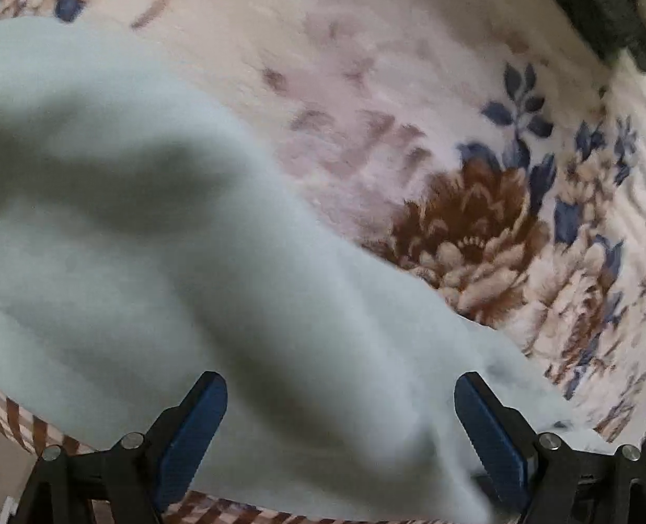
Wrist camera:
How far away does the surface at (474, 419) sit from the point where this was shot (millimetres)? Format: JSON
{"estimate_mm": 89}
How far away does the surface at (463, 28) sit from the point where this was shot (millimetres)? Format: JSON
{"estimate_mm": 149}
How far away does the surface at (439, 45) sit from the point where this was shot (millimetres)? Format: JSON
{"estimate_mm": 152}
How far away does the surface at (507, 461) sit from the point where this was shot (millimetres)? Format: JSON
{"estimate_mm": 62}
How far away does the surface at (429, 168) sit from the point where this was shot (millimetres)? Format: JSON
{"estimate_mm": 183}
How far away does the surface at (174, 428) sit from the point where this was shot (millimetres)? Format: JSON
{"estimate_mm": 73}
